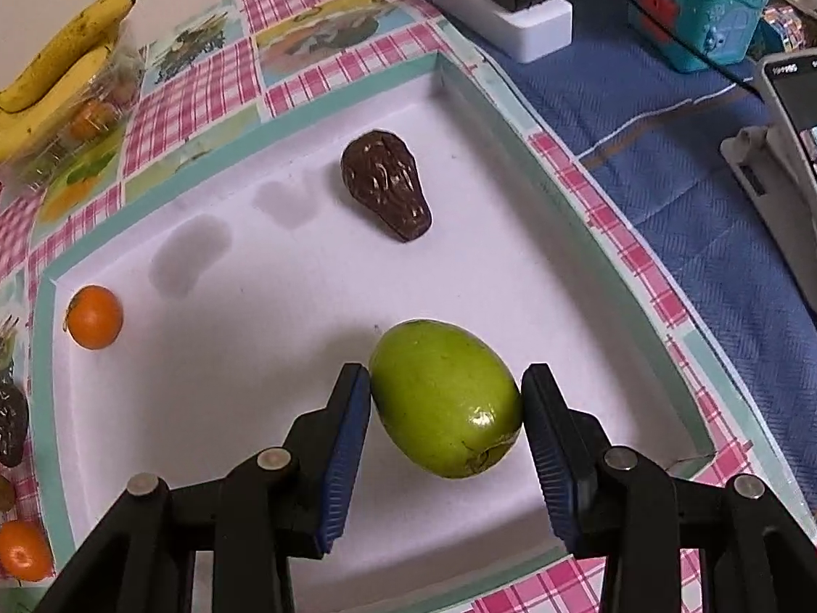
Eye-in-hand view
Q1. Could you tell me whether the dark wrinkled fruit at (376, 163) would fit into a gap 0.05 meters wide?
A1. Yes

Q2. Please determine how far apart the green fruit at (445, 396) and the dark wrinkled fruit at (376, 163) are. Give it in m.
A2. 0.119 meters

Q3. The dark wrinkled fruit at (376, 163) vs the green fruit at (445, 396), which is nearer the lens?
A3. The green fruit

